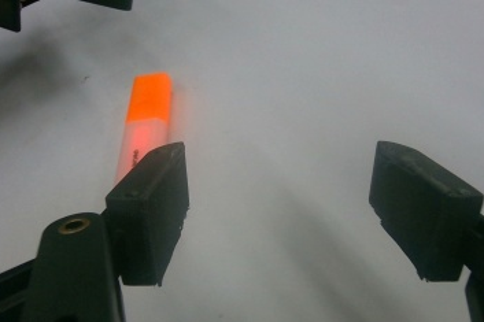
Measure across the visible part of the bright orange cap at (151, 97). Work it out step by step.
Physical size ≈ 2.4 cm
Endpoints: (130, 97), (170, 97)
Size in the image = 170 − 130 = 40 px
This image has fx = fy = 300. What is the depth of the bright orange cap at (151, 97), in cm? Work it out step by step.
Depth = focal length × physical size ÷ size in the image = 300 × 2.4 ÷ 40 = 18.0 cm
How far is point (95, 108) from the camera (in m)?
0.205
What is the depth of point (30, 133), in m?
0.199
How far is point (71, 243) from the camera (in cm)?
6.2
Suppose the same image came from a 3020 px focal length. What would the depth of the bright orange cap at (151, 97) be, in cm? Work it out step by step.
Depth = focal length × physical size ÷ size in the image = 3020 × 2.4 ÷ 40 = 181.2 cm
